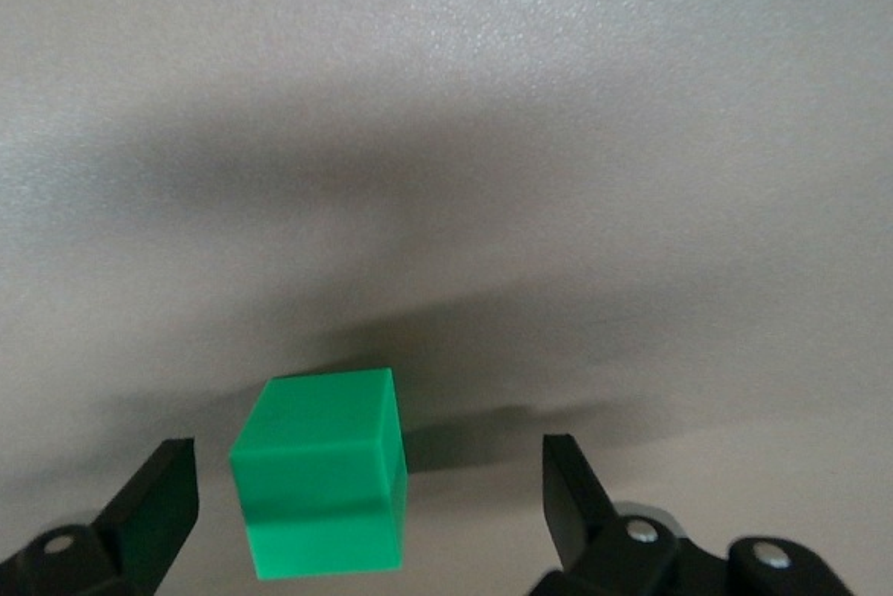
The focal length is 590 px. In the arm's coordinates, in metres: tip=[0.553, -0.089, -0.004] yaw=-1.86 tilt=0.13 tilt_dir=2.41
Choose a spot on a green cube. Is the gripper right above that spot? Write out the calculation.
Green cube: at (322, 490)
Going straight down, the gripper lands at: (370, 447)
Offset right in the picture ≈ -0.007 m
Offset up in the picture ≈ 0.007 m, ignoring height (the point only appears below the landing spot because of the viewpoint)
Picture right, in the arm's axes = (cos(yaw), sin(yaw)) = (cos(-1.86), sin(-1.86)) = (-0.285, -0.958)
Picture up, in the arm's axes = (-sin(yaw), cos(yaw)) = (0.958, -0.285)
Move = offset right × picture right + offset up × picture up = -0.007 × (-0.285, -0.958) + 0.007 × (0.958, -0.285) = (0.009, 0.005) m
Target = tip + move = (0.553, -0.089) + (0.009, 0.005) = (0.562, -0.084) m
Distance to move = √(0.009² + 0.005²) = 0.010 m
Lined up (within 0.02 m)? 0.010 < 0.02, so yes
